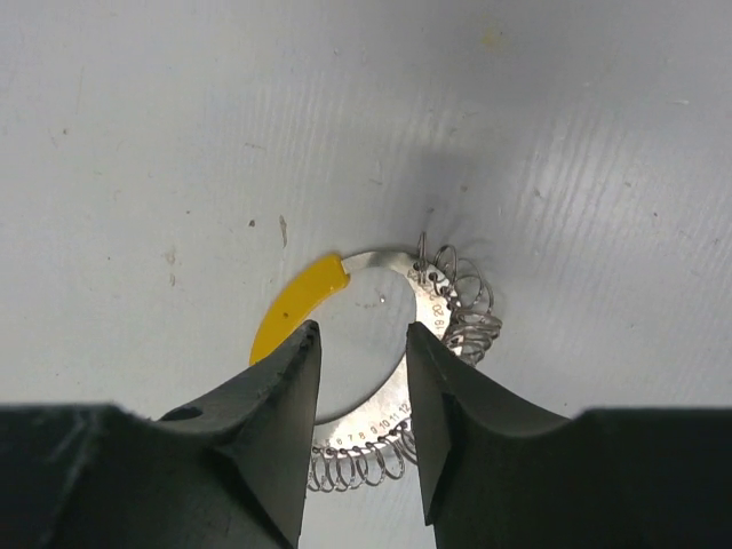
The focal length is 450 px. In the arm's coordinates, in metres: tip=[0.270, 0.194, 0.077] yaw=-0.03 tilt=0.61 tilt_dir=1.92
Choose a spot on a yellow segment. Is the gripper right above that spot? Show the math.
Yellow segment: at (326, 277)
Going straight down, the gripper lands at: (397, 276)
Gap right in the image: about -0.033 m
Gap up in the image: about -0.002 m
Image right, in the arm's axes = (cos(yaw), sin(yaw)) = (cos(-0.03), sin(-0.03)) = (1.000, -0.030)
Image up, in the arm's axes = (-sin(yaw), cos(yaw)) = (0.030, 1.000)
Move = gap right * image right + gap up * image up = -0.033 * (1.000, -0.030) + (-0.002) * (0.030, 1.000) = (-0.033, -0.001) m
Target = tip + move = (0.270, 0.194) + (-0.033, -0.001) = (0.237, 0.193) m
Distance to move = sqrt((-0.033)^2 + (-0.001)^2) = 0.033 m
Lined up (within 0.02 m)? 0.033 >= 0.02, so no
